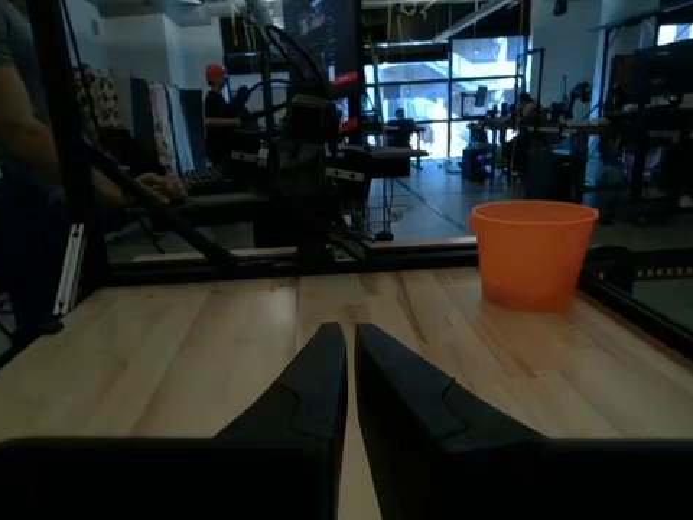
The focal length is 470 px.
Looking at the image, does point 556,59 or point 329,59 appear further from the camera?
point 556,59

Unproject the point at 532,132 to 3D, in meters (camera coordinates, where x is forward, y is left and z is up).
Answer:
(5.226, -1.979, 1.375)

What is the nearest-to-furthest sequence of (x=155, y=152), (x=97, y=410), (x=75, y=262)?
1. (x=97, y=410)
2. (x=75, y=262)
3. (x=155, y=152)

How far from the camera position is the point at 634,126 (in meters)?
4.408

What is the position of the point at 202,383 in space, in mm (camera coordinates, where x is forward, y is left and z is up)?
(455, 144, -123)

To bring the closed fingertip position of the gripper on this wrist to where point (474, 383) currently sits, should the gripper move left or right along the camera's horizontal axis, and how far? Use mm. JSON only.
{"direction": "right", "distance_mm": 117}

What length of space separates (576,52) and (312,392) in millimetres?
6266

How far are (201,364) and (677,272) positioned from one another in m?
3.464

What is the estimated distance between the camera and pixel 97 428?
0.389 m

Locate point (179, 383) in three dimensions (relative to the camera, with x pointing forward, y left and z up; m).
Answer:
(0.456, 0.168, -0.124)

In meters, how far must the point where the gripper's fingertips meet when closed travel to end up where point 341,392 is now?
0.037

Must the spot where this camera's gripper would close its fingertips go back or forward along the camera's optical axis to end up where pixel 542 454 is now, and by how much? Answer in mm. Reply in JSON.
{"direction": "back", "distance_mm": 73}

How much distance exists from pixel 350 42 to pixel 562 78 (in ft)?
16.796

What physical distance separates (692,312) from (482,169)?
3.076 meters

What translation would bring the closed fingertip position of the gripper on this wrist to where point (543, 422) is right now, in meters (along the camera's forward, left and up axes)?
(0.282, -0.157, -0.112)

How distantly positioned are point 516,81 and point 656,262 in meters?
2.831

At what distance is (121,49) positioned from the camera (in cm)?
463.7

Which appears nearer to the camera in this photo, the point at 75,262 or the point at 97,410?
the point at 97,410

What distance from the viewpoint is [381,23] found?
5.236 meters

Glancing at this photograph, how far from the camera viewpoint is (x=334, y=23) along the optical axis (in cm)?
119.3

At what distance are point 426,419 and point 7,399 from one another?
518 mm

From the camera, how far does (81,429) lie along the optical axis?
0.386 metres

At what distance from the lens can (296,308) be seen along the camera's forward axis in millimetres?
637

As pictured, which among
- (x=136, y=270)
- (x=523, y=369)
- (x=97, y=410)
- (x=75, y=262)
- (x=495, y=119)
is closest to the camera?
(x=97, y=410)

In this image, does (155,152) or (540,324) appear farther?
(155,152)

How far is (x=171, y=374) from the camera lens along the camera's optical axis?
475 millimetres

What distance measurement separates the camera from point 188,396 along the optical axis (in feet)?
1.431
